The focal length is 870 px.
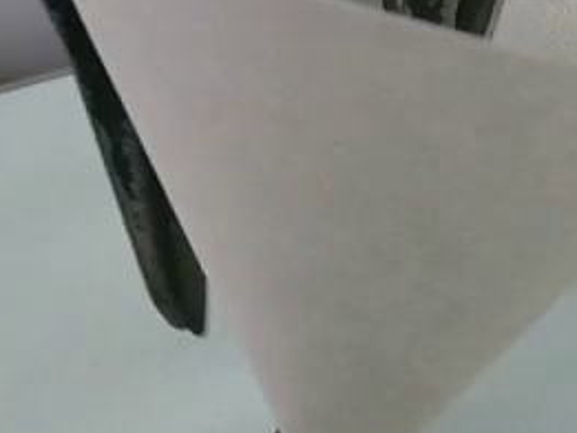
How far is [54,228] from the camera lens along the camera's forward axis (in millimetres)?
780

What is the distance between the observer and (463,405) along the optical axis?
0.544 meters

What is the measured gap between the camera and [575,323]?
1.793 feet

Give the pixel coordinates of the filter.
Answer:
(379,182)

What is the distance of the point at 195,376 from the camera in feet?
2.089

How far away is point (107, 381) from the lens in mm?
666

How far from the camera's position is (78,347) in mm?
695
